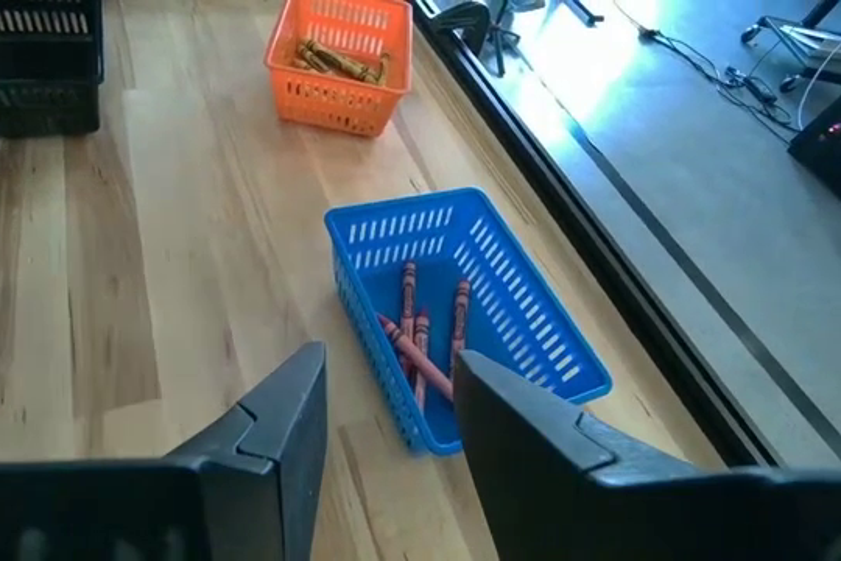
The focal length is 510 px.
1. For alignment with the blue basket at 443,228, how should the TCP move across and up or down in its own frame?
right 4.7 centimetres and down 3.3 centimetres
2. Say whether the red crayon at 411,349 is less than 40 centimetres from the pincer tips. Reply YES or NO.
YES
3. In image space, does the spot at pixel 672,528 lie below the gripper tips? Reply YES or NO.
YES
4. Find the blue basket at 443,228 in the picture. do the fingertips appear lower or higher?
lower
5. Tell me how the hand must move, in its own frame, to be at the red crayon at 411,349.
right 2.2 centimetres, down 9.1 centimetres and forward 17.7 centimetres
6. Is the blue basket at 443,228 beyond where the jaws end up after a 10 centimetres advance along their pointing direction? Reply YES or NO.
YES
